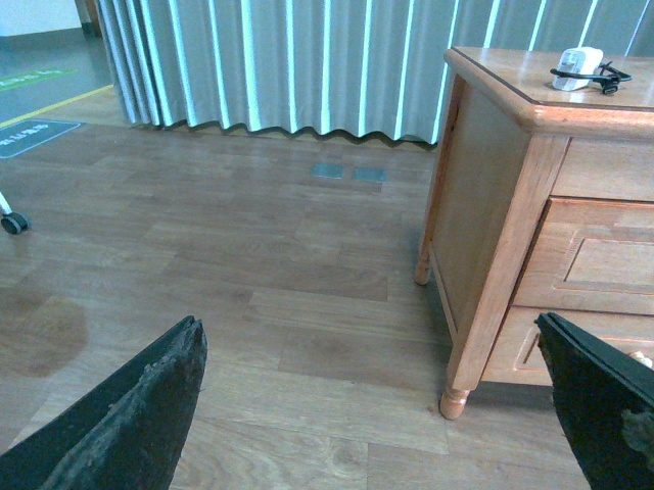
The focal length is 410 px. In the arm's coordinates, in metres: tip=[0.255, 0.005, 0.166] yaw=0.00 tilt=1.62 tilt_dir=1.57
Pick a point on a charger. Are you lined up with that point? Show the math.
Charger: at (577, 68)
Where the gripper would land if it went straight down: below the image
Gap right in the image ≈ 0.244 m
Gap up in the image ≈ 0.368 m
Image right, in the arm's axes = (cos(yaw), sin(yaw)) = (cos(0.00), sin(0.00)) = (1.000, 0.000)
Image up, in the arm's axes = (-sin(yaw), cos(yaw)) = (0.000, 1.000)
Move = gap right × image right + gap up × image up = 0.244 × (1.000, 0.000) + 0.368 × (0.000, 1.000) = (0.244, 0.368) m
Goal = tip + move = (0.255, 0.005) + (0.244, 0.368) = (0.499, 0.373) m
Distance to move = √(0.244² + 0.368²) = 0.442 m
Lined up (within 0.02 m)? 0.442 ≥ 0.02, so no
